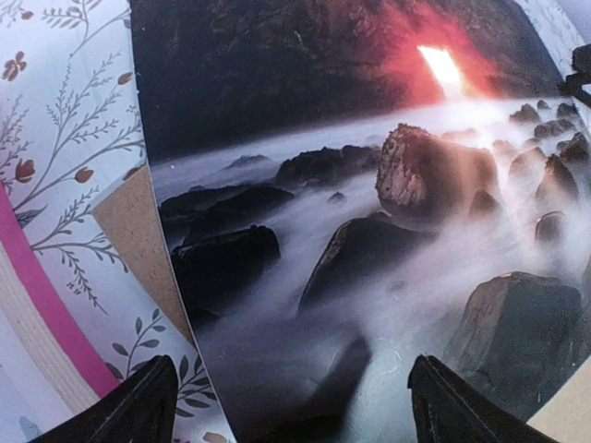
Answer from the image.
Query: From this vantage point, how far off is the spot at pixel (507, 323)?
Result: Maybe 12.9 cm.
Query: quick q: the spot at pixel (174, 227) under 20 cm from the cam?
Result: yes
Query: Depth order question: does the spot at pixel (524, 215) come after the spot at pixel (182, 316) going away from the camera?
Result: yes
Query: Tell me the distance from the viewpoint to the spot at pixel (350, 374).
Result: Approximately 10.9 cm.
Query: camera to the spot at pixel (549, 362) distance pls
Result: The camera is 13.5 cm from the spot at pixel (549, 362).
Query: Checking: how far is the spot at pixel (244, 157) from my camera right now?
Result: Somewhere near 11.3 cm.
